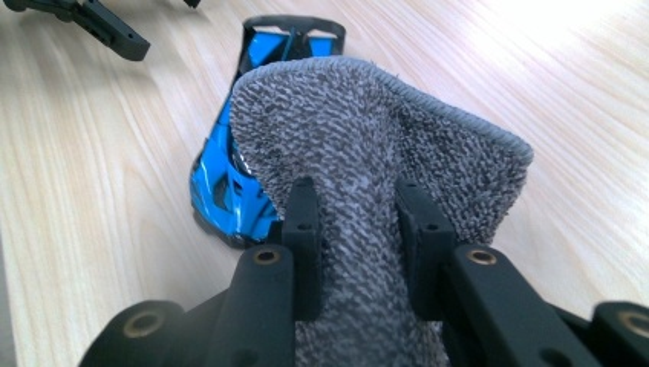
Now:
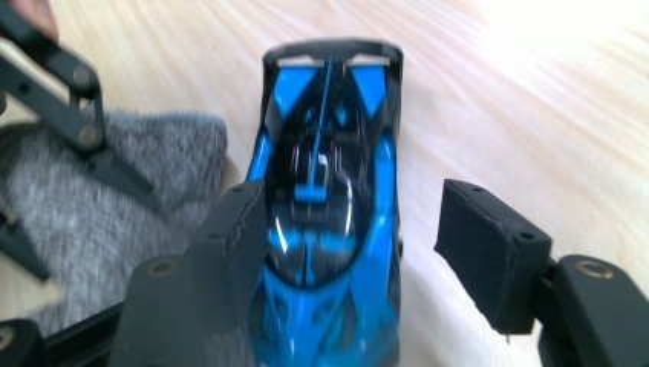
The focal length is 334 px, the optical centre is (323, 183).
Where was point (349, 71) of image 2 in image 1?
[308, 41]
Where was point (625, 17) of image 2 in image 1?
[522, 24]
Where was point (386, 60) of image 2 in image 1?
[334, 35]
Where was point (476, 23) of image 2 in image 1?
[416, 16]
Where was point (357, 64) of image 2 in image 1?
[313, 36]
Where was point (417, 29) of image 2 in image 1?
[370, 15]
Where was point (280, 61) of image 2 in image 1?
[256, 28]
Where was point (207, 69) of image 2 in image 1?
[200, 28]
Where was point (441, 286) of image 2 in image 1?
hidden
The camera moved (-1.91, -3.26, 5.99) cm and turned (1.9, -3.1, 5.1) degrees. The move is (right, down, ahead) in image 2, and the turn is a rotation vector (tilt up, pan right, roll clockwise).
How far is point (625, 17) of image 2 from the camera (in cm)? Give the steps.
Match in image 1: (522, 24)
Lens distortion: small
With the camera's turn undone = (522, 24) rotated by (-1.9, 3.1, -5.1) degrees = (529, 14)
Disparity in x = 529 - 625 = -96 px
Pixels from centre = 529 - 323 = 206 px
Depth = (focal length × move right - pixels from centre × move ahead) / disparity = (334 × (-1.91) - 206 × 5.99) / (-96) = (-637.94 - 1233.94) / (-96) = -1871.88 / (-96) = 19.5 cm
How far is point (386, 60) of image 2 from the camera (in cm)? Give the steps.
Match in image 1: (334, 35)
Lens distortion: small
With the camera's turn undone = (334, 35) rotated by (-1.9, 3.1, -5.1) degrees = (339, 47)
Disparity in x = 339 - 386 = -47 px
Pixels from centre = 339 - 323 = 16 px
Depth = (focal length × move right - pixels from centre × move ahead) / disparity = (334 × (-1.91) - 16 × 5.99) / (-47) = (-637.94 - 95.84) / (-47) = -733.78 / (-47) = 15.6 cm
